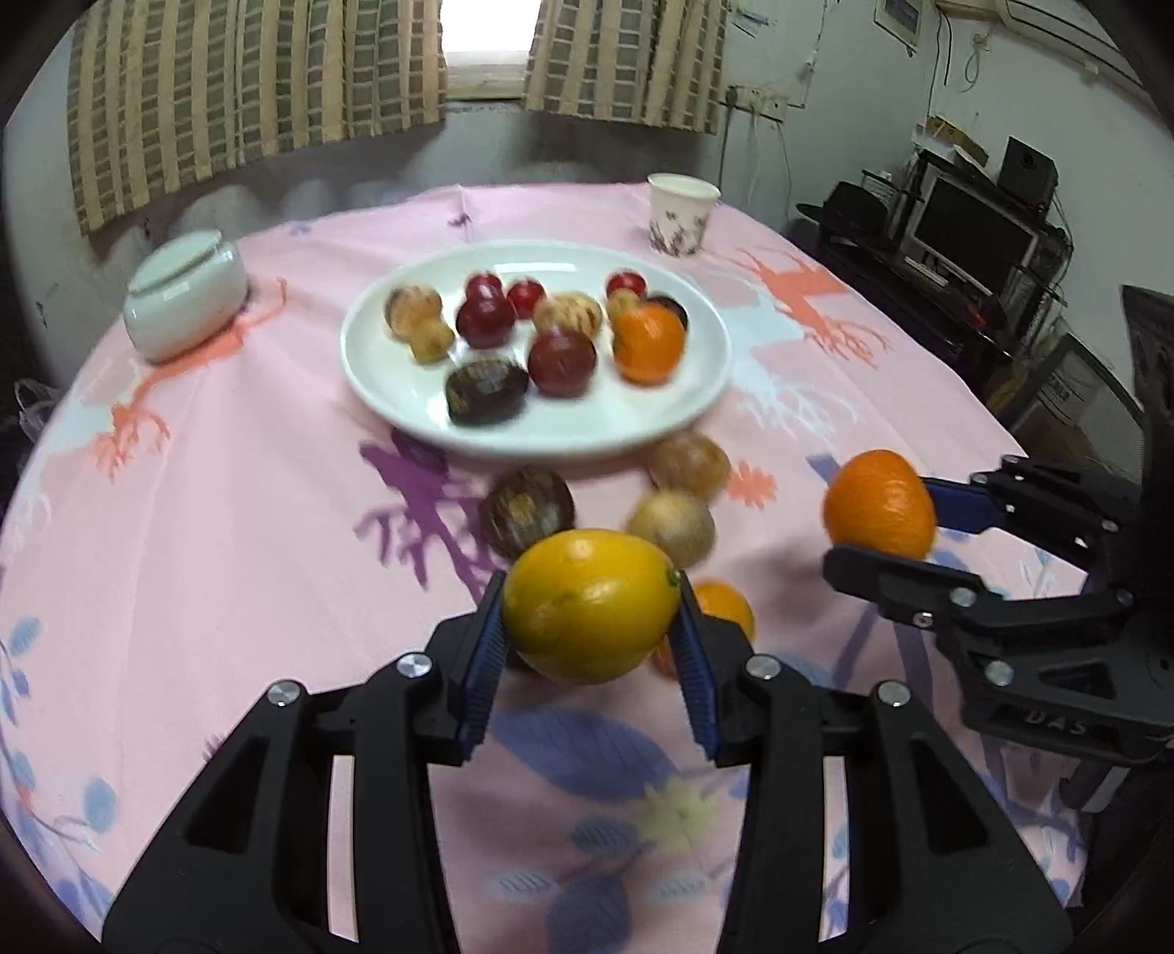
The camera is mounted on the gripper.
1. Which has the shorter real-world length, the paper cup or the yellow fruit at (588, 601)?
the yellow fruit
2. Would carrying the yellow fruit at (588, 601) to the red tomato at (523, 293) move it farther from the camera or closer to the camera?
farther
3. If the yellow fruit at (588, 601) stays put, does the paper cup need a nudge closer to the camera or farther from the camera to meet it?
closer
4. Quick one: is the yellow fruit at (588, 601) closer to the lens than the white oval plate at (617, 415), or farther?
closer
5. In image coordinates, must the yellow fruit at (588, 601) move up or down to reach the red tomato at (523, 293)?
up
